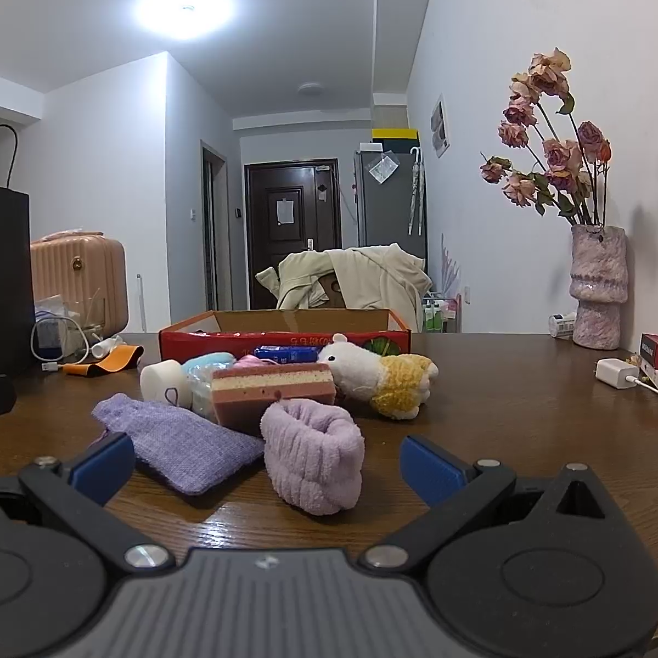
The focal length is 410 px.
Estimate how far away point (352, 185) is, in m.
4.659
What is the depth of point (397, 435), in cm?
36.0
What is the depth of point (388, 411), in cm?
38.5
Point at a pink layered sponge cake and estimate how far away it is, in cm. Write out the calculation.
Pixel: (244, 391)
Edges: (213, 402), (334, 396)
Size in the image = √((334 - 213)² + (402 - 396)²) = 121 px
Actual size ≈ 9.8 cm
Distance = focal length · actual size / size in the image = 410 · 9.8 / 121 = 33.2 cm
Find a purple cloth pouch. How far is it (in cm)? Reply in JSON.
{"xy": [195, 453], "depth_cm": 28.8}
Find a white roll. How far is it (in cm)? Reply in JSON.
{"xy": [162, 381], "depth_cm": 40.0}
